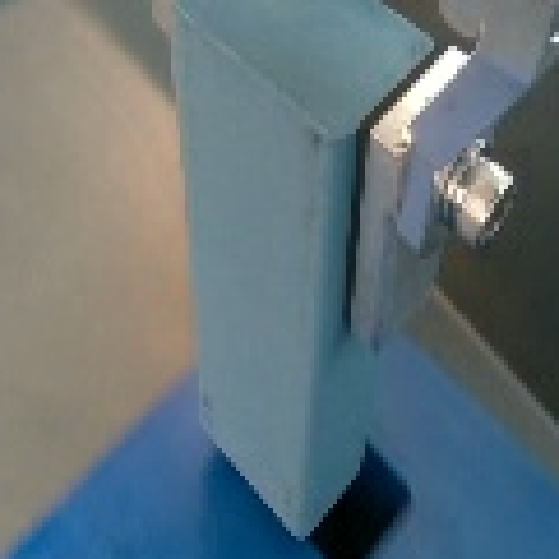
**Question:** Which is nearer to us in this shot, point <302, 538> or point <334, 200>?
**Answer:** point <334, 200>

**Question:** Is point <224, 182> in excess of 10 centimetres from the lens? True or false?
**Answer:** true

**Question:** Tell me the distance between the camera and point <284, 62>. Give it in centimetres.
**Answer:** approx. 11 centimetres

**Question:** Estimate the camera's range to point <307, 85>. Give it in centimetres.
**Answer:** approx. 11 centimetres

